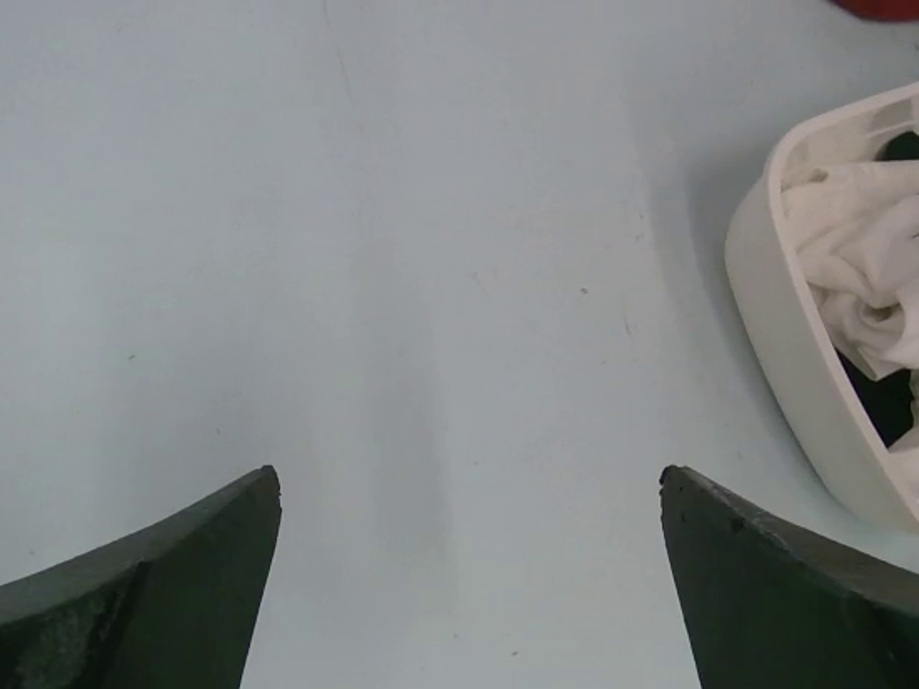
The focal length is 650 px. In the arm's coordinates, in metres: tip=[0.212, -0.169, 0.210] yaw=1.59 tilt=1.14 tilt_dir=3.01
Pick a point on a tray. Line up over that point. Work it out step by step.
Tray: at (788, 334)
Going straight down, the gripper lands at: (357, 527)
Offset right in the picture ≈ 0.236 m
Offset up in the picture ≈ 0.108 m
Picture right, in the arm's axes = (cos(yaw), sin(yaw)) = (cos(1.59), sin(1.59)) = (-0.019, 1.000)
Picture up, in the arm's axes = (-sin(yaw), cos(yaw)) = (-1.000, -0.019)
Move = offset right × picture right + offset up × picture up = 0.236 × (-0.019, 1.000) + 0.108 × (-1.000, -0.019) = (-0.112, 0.234) m
New position = tip + move = (0.212, -0.169) + (-0.112, 0.234) = (0.100, 0.065) m
Length of the move = √((-0.112)² + 0.234²) = 0.259 m
Lined up before moving (within 0.02 m)? 0.259 ≥ 0.02, so no
